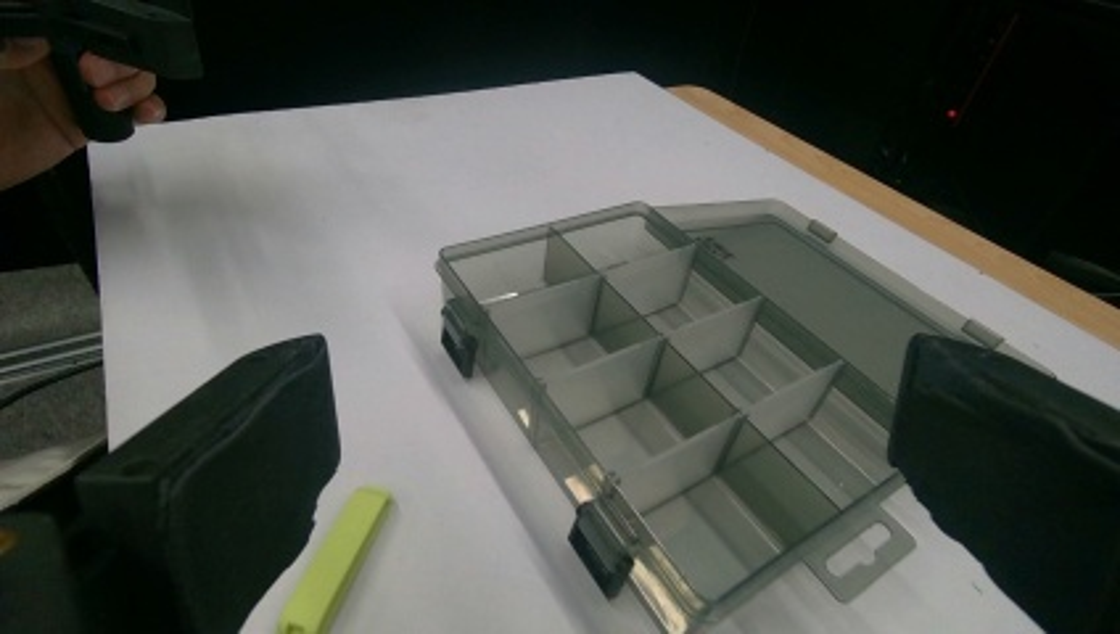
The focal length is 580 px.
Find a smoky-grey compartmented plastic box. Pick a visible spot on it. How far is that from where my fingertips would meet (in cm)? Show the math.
Where the fingertips would meet: pixel (604, 350), depth ≈ 11.2 cm
Smoky-grey compartmented plastic box: pixel (682, 336), depth ≈ 26.1 cm
Ahead = object depth - fingertip depth = 26.1 - 11.2 = 14.9 cm
Right of the fingertips ≈ 4.7 cm
Down from the fingertips ≈ 0.3 cm
Distance = √(ahead² + right² + down²) = √(14.9² + 4.7² + 0.3²) = 15.6 cm
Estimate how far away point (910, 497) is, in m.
0.252
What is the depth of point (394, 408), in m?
0.259
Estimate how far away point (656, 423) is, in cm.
26.7
